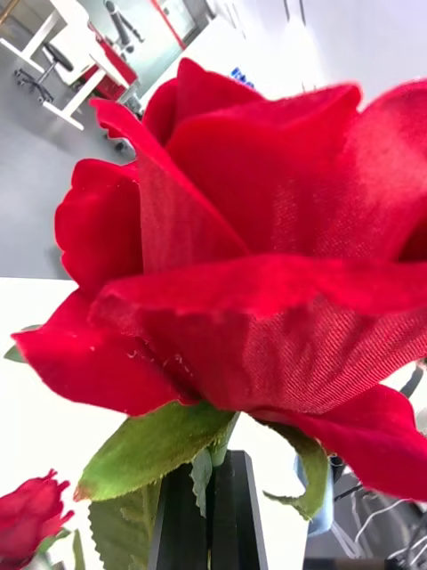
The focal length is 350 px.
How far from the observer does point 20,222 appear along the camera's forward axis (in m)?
2.184

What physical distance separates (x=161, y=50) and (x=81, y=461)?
21.322 ft

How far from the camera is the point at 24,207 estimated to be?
233.0 centimetres

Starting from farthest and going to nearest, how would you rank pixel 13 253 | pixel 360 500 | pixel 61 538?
pixel 360 500 → pixel 13 253 → pixel 61 538

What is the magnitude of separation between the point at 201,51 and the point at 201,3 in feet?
2.286

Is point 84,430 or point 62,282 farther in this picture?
point 62,282

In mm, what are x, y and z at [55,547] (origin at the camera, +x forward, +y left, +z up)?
(375, 169, -285)

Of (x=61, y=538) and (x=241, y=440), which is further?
(x=241, y=440)

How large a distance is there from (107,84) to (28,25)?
1.075 meters

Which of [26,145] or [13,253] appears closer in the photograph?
[13,253]

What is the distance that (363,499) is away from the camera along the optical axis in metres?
3.603

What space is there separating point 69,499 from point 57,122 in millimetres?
4411

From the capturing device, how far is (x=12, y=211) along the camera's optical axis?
2.205 meters

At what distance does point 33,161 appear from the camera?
2871 millimetres

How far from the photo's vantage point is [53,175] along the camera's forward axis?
3.004m

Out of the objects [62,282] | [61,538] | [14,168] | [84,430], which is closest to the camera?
[61,538]

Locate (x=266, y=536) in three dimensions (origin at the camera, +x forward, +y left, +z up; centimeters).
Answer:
(66.8, -10.6, -48.7)

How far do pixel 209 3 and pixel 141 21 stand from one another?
1.278 m

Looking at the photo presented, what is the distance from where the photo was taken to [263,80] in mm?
5902

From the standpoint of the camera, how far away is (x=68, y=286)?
0.707 m

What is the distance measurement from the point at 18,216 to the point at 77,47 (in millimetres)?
3086

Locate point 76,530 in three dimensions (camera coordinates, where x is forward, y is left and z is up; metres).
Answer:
(0.403, 0.158, -0.287)

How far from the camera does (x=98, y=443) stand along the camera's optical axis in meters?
0.510
